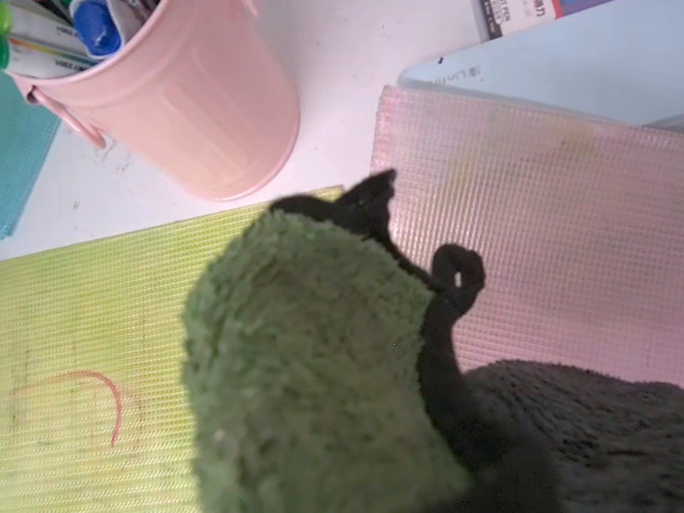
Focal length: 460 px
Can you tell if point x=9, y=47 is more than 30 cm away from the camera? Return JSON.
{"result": false}
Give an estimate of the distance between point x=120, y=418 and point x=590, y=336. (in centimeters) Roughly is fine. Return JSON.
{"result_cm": 26}
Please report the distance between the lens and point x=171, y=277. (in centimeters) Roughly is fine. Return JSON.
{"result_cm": 28}
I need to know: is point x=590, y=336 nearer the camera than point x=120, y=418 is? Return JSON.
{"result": true}
